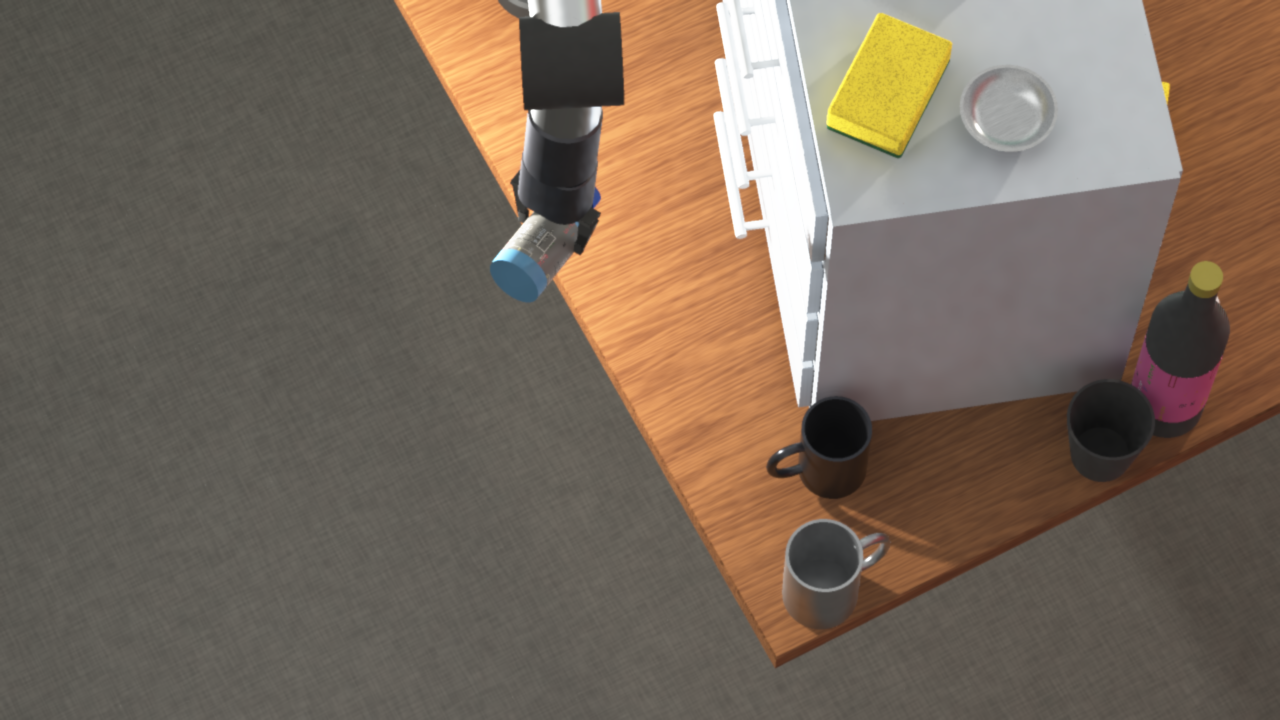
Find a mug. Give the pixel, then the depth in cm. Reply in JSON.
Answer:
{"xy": [826, 571], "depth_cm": 352.3}

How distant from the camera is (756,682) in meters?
4.409

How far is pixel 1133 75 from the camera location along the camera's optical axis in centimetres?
322.1

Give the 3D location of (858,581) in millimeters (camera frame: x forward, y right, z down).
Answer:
(3441, 209, 212)

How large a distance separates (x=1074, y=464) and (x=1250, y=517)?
992mm

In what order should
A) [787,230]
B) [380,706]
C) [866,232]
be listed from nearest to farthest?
1. [866,232]
2. [787,230]
3. [380,706]

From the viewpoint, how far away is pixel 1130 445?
11.693 ft

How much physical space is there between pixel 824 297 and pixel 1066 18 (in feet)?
1.104

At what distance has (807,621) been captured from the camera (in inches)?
137.38

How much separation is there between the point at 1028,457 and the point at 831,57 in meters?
0.548

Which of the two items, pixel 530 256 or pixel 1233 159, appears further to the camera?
pixel 1233 159

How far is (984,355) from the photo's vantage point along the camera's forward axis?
3.481 metres

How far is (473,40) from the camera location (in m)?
3.767

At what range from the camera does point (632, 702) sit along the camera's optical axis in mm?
4400

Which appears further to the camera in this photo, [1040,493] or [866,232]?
[1040,493]

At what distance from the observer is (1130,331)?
3482 mm

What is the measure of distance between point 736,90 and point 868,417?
1.135 feet

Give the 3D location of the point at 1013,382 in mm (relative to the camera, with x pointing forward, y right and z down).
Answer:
(3555, 370, 22)

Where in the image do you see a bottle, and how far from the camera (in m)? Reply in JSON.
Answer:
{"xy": [535, 256], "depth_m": 3.227}
